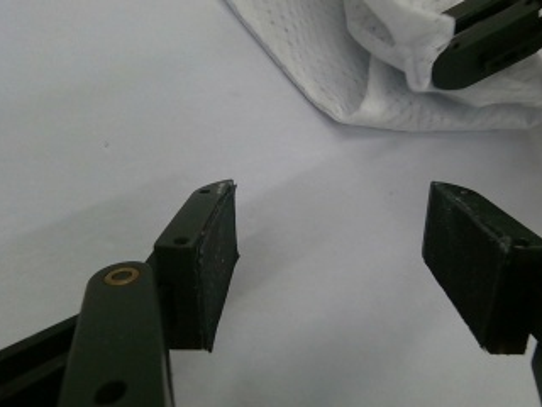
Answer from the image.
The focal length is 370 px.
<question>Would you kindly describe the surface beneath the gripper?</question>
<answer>A plain, whitish flat surface.</answer>
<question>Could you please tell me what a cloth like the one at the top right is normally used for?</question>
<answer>A cloth like that is normally used for wiping or drying things.</answer>
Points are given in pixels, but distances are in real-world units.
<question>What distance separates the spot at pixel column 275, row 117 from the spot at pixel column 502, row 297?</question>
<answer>about 0.119 metres</answer>
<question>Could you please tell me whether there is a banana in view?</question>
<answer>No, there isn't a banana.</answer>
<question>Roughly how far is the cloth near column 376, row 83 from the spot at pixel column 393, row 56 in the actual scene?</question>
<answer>about 0.016 metres</answer>
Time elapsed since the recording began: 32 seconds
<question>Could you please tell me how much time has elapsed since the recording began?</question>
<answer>32 seconds.</answer>
